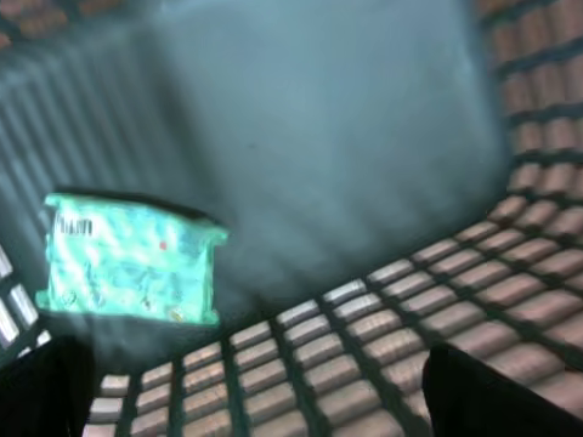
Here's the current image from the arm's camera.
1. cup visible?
No.
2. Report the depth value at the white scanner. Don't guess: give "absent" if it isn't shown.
absent
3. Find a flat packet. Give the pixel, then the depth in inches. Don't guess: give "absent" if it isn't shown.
(134, 260), 9.8 in
